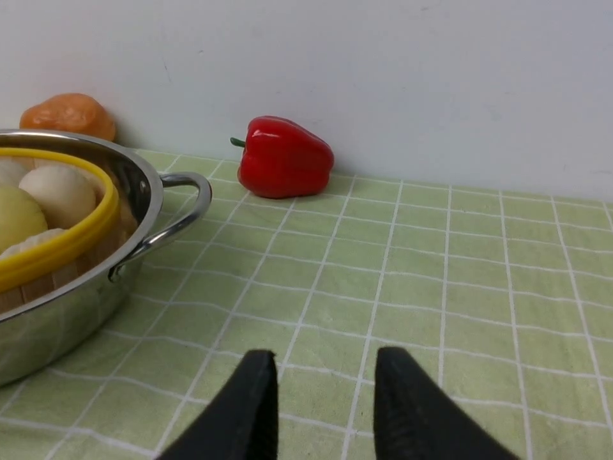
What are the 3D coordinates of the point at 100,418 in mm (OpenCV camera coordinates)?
(-117, 107, 329)

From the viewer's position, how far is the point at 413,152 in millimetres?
588

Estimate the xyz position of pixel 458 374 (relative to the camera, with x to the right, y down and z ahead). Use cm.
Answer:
(9.6, 9.1, 36.3)

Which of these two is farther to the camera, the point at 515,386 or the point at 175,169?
the point at 175,169

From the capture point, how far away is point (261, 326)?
1.309ft

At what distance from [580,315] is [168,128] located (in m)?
0.446

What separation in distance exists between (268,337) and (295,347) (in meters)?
0.021

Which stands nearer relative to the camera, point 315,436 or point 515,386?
point 315,436

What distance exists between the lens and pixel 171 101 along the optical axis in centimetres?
61.7

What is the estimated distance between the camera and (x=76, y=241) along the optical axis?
343mm

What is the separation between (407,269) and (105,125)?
1.154 feet

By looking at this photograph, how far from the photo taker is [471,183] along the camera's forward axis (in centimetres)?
59.2

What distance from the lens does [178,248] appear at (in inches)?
18.91

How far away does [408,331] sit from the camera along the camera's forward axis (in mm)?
398

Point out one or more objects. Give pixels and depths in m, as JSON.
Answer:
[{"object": "pepper", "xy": [283, 156], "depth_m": 0.530}, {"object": "pot", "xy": [15, 344], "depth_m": 0.314}]

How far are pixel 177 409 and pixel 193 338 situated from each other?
6.1 cm

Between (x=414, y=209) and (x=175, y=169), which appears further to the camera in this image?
(x=175, y=169)

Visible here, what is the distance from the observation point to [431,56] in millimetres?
532
